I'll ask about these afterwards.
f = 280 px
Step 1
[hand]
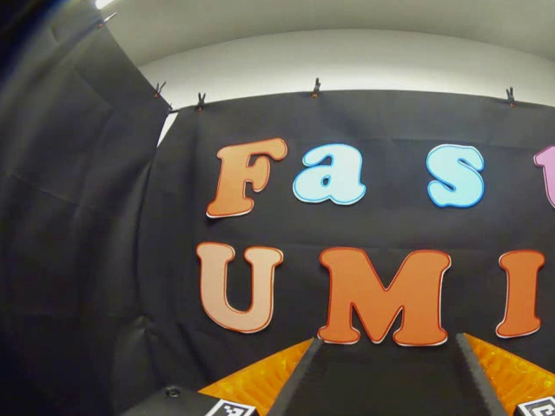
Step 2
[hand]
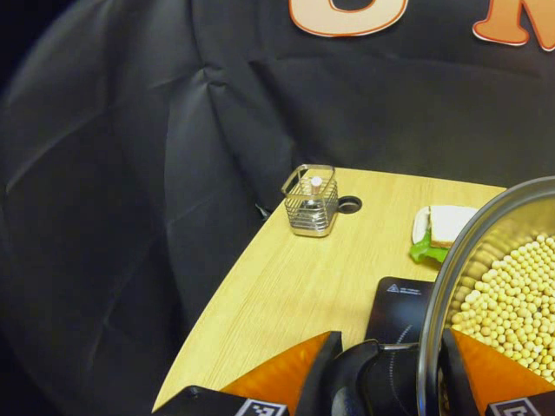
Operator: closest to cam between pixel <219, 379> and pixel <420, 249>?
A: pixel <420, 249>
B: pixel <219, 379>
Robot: B
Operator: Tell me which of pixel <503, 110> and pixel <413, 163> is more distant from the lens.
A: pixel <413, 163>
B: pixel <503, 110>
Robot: A
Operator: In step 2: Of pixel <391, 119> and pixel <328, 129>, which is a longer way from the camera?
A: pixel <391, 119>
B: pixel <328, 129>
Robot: B
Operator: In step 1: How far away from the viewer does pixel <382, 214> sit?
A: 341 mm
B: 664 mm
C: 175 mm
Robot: B
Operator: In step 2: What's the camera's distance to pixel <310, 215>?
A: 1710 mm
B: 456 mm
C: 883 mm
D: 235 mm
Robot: B
